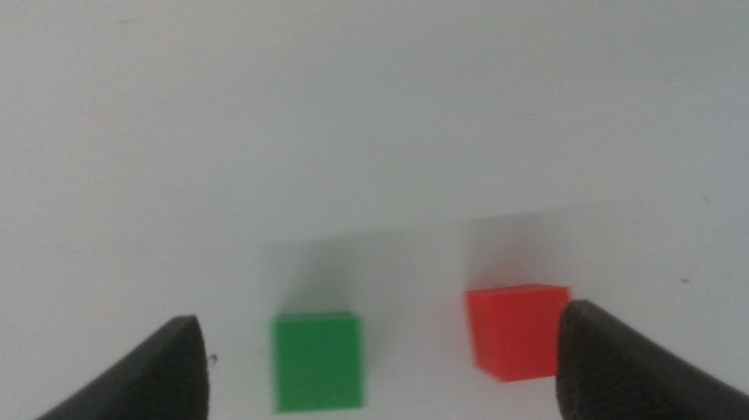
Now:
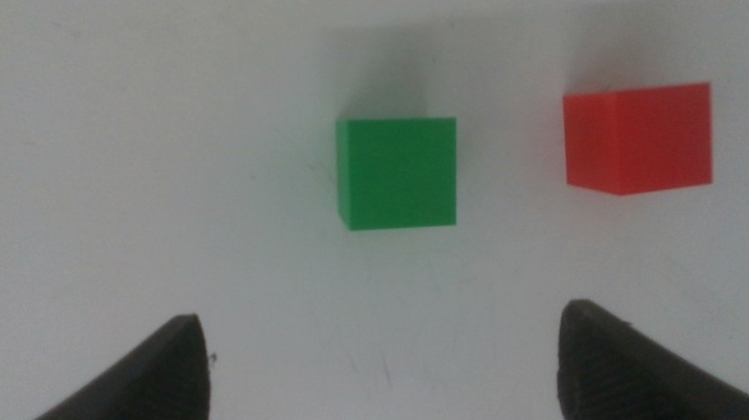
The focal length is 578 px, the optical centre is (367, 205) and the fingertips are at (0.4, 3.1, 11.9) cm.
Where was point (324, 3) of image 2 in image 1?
[266, 225]
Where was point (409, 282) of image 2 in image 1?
out of view
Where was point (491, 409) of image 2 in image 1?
out of view
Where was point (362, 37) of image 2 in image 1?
[296, 250]
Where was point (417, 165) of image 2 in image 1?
[331, 357]
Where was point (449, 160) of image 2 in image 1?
[357, 352]
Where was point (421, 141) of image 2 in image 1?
[333, 337]
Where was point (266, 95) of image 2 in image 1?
[218, 297]
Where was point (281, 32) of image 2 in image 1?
[232, 248]
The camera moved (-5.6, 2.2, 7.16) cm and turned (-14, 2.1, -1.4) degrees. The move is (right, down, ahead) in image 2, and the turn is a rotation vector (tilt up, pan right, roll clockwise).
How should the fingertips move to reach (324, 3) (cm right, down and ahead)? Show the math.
Same point in image 1: (266, 225)
Lens distortion: small
Without the rotation = (266, 225) rotated by (14, -2.1, 1.4) degrees = (243, 79)
Parallax in x = 243 − 324 = -81 px
Pixels from centre = 243 − 367 = -124 px
Depth = (focal length × move right − pixels from centre × move ahead) / parallax = (578 × (-5.6) − (-124) × 7.16) / (-81) = (-3236.8 − (-887.84)) / (-81) = -2348.96 / (-81) = 29.0 cm
Right of the camera = (x − centre x) × depth / focal length = (324 − 367) × 29.0 / 578 = -2.2 cm
Down from the camera = (y − centre y) × depth / focal length = (3 − 205) × 29.0 / 578 = -10.1 cm
From the fingertips = (right, down, depth) − fingertips = (-2.2, -10.1, 29.0) − (0.4, 3.1, 11.9) = (-2.6, -13.2, 17.1) cm
Between the fingers? no
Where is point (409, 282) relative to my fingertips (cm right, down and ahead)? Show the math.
Same point in image 1: out of view, so can't triangulate
Depth by eye ≈ 30.8 cm
Right of the camera = (x − centre x) × depth / focal length = (409 − 367) × 30.8 / 578 = 2.2 cm
Down from the camera = (y − centre y) × depth / focal length = (282 − 205) × 30.8 / 578 = 4.1 cm
From the fingertips = (right, down, depth) − fingertips = (2.2, 4.1, 30.8) − (0.4, 3.1, 11.9) = (1.8, 1.0, 18.9) cm
Between the fingers? no
